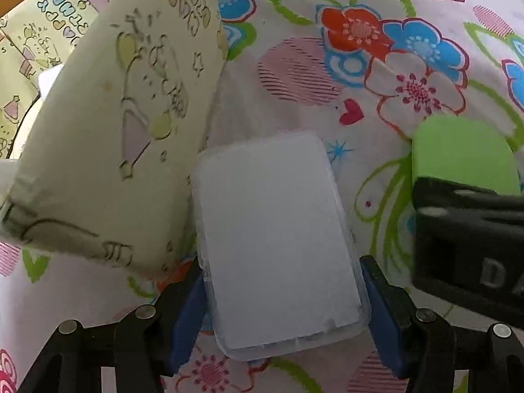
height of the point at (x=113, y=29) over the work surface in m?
0.093 m.
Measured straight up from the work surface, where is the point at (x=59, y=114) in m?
0.094 m.
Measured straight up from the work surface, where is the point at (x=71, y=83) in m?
0.095 m.
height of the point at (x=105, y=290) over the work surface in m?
0.000 m.
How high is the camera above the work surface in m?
0.130 m.
